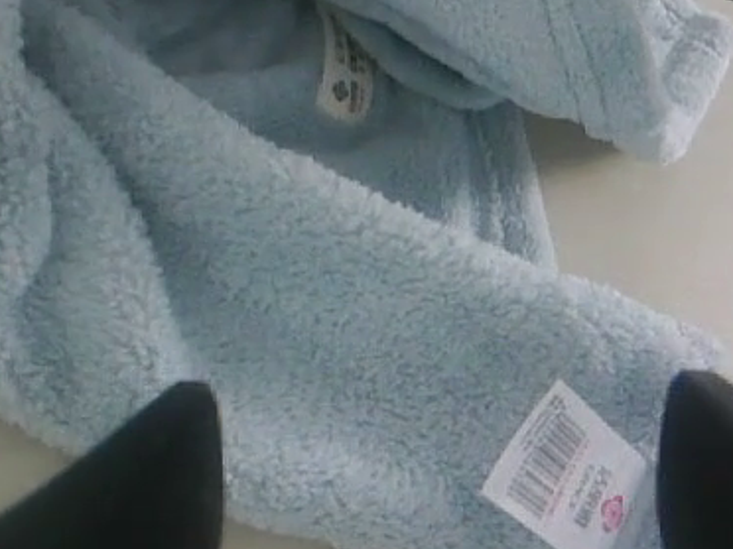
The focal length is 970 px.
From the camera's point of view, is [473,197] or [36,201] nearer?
[36,201]

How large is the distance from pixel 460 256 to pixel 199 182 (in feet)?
0.20

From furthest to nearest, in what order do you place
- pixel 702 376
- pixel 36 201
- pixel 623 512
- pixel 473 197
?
pixel 473 197
pixel 623 512
pixel 36 201
pixel 702 376

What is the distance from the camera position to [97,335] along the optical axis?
0.683 feet

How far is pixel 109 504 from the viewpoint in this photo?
0.284ft

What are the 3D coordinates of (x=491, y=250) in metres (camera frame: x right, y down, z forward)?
(0.030, -0.006, 0.232)

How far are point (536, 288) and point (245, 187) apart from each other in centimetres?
7.3

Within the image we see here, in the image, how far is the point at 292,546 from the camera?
228 mm

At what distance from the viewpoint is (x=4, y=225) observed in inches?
7.66

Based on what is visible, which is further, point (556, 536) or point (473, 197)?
point (473, 197)

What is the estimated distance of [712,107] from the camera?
0.35m

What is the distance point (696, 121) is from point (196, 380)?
0.20m

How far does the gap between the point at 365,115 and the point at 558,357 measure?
8.9 cm

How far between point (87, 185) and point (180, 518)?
122mm

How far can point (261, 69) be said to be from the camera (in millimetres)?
256

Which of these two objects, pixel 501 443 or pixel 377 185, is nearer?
pixel 501 443

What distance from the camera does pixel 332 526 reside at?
223 mm

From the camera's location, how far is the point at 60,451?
217 millimetres

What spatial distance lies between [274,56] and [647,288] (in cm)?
13.7

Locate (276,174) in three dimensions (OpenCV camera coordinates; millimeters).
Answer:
(-20, -23, 218)

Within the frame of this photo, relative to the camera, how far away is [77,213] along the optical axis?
0.21m

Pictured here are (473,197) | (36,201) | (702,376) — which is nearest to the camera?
(702,376)

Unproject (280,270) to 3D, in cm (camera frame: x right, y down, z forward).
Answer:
(-2.0, -0.1, 22.5)
